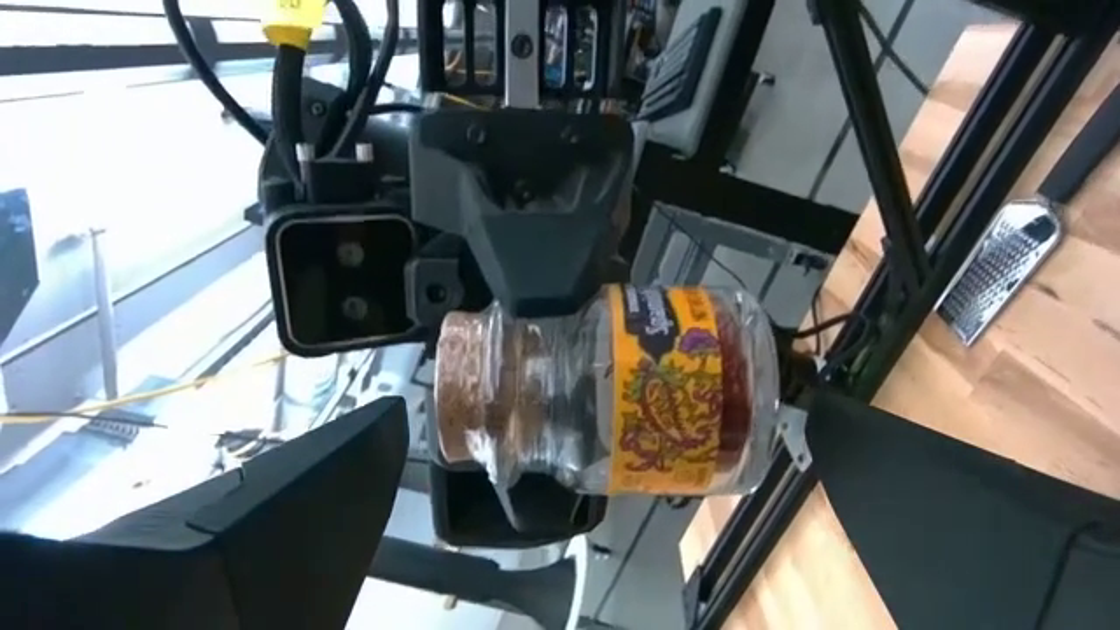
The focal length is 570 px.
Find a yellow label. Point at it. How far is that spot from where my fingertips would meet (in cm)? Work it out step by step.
Where the fingertips would meet: pixel (616, 419), depth ~ 11.0 cm
Yellow label: pixel (662, 317), depth ~ 9.7 cm
Forward = object depth - fingertip depth = 9.7 - 11.0 = -1.3 cm
Right of the fingertips ~ 0.7 cm
Down from the fingertips ~ -2.0 cm
Straight-line distance = sqrt(forward**2 + right**2 + down**2) = sqrt((-1.3)**2 + 0.7**2 + (-2.0)**2) = 2.5 cm
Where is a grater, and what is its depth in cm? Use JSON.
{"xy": [1021, 237], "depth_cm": 42.4}
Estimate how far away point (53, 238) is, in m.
2.449
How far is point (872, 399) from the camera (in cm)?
54.8
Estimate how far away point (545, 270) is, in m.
0.106
